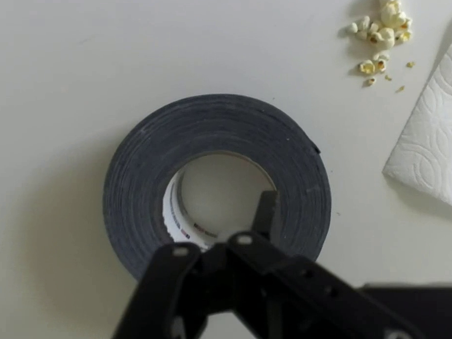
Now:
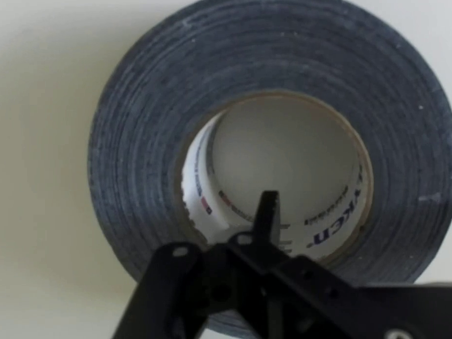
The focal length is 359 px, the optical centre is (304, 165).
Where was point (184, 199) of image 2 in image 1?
[168, 231]
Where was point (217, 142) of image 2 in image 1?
[183, 193]
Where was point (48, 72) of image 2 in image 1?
[61, 187]
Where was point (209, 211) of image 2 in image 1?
[188, 237]
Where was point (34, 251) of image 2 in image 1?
[86, 308]
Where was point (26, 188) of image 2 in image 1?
[69, 266]
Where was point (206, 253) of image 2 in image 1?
on the gripper
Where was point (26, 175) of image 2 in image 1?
[66, 258]
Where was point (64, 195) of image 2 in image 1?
[95, 262]
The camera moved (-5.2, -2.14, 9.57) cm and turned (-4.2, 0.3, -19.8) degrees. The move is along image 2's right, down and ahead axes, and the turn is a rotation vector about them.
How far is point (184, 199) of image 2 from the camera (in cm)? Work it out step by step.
Same point in image 1: (168, 231)
Lens distortion: small
Without the rotation = (168, 231) rotated by (4.2, -0.3, 19.8) degrees = (157, 155)
Parallax in y = 155 − 199 = -44 px
Pixels from centre = 155 − 165 = -10 px
Depth = (focal length × move down − pixels from centre × move ahead) / parallax = (359 × (-2.14) − (-10) × 9.57) / (-44) = (-768.26 − (-95.7)) / (-44) = -672.56 / (-44) = 15.3 cm
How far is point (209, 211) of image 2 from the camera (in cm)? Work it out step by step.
Same point in image 1: (188, 237)
Lens distortion: small
Without the rotation = (188, 237) rotated by (4.2, -0.3, 19.8) degrees = (174, 167)
Parallax in y = 167 − 211 = -44 px
Pixels from centre = 167 − 165 = 2 px
Depth = (focal length × move down − pixels from centre × move ahead) / parallax = (359 × (-2.14) − 2 × 9.57) / (-44) = (-768.26 − 19.14) / (-44) = -787.4 / (-44) = 17.9 cm
